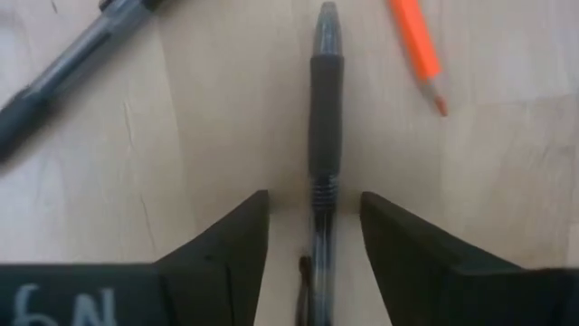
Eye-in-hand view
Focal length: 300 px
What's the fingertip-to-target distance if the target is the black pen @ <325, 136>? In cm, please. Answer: It's 2.9 centimetres.
